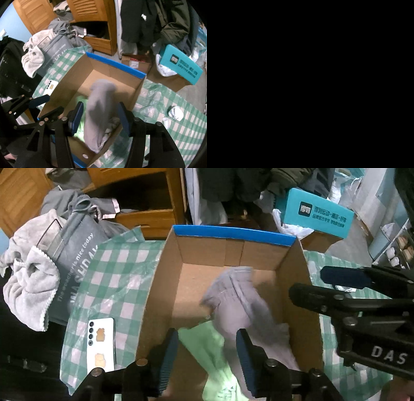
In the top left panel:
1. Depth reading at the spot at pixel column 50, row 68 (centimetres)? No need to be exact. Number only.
43
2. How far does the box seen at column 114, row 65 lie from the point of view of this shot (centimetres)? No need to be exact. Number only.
24
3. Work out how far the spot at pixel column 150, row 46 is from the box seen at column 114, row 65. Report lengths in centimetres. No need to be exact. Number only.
47
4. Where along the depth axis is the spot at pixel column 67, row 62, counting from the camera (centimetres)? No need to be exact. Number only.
43
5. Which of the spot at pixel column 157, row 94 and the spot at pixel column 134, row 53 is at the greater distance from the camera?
spot at pixel column 134, row 53
